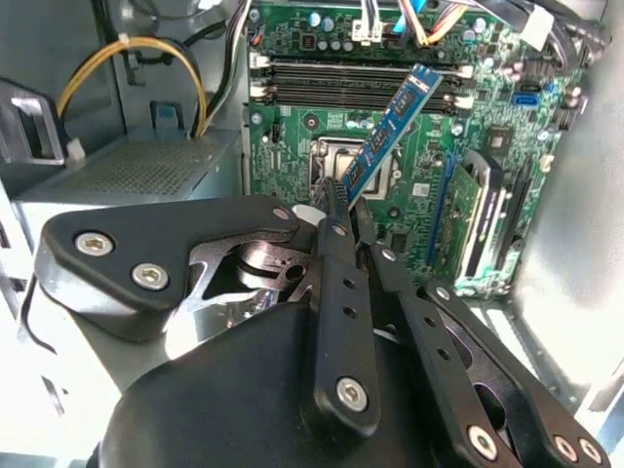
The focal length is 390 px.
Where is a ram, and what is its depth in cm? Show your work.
Position in the image: (389, 133)
Edge pixels: (347, 193), (430, 69)
Apparent size = √((430 - 347)² + (193 - 69)²) = 149 px
Physical size ≈ 5.7 cm
Distance from the camera = focal length × physical size / apparent size = 390 × 5.7 / 149 = 14.9 cm
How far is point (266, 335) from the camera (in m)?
0.08
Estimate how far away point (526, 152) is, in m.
0.31
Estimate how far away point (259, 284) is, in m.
0.11
